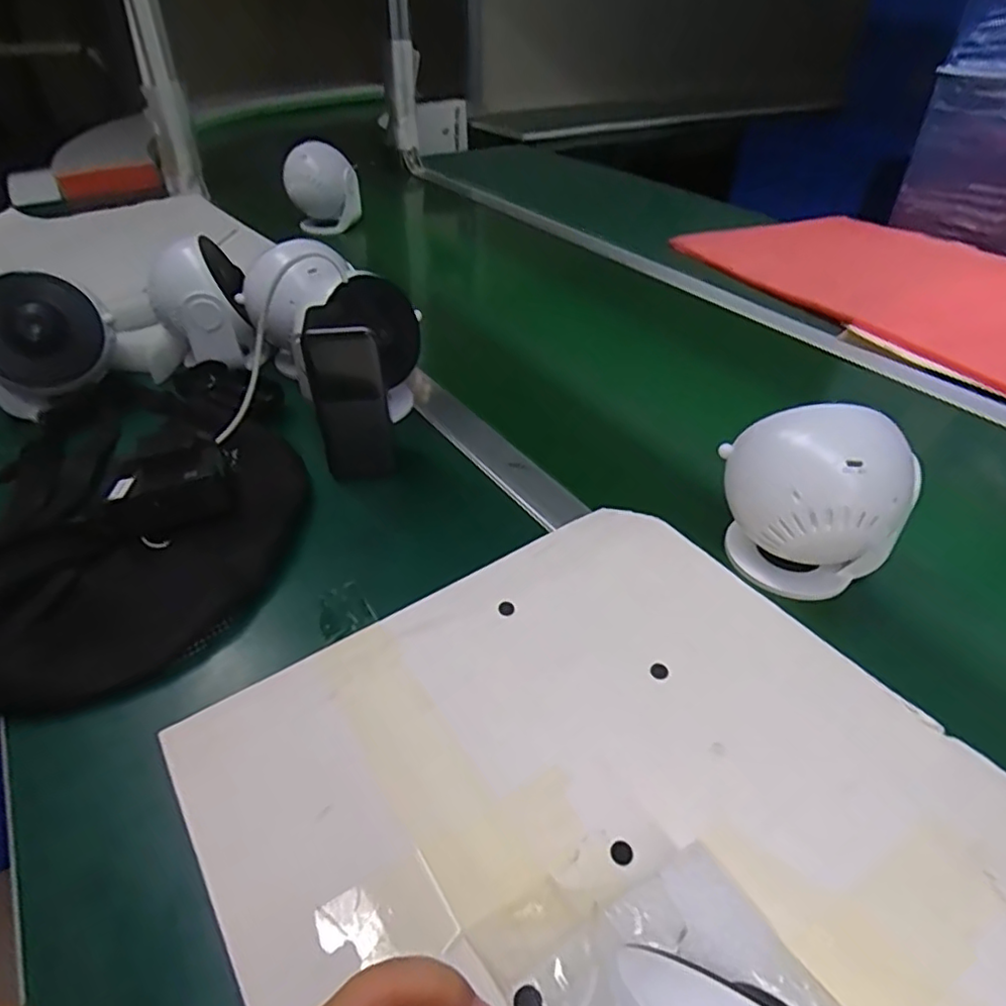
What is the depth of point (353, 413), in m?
0.47
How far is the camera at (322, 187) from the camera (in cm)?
96.5
